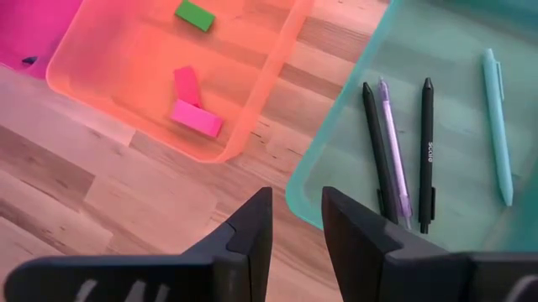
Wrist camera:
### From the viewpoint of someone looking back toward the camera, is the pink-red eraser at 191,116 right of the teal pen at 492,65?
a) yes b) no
a)

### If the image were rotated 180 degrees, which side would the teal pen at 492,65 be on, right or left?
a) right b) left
b)

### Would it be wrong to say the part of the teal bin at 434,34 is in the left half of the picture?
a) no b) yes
b)

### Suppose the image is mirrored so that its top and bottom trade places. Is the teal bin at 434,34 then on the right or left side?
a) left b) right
b)

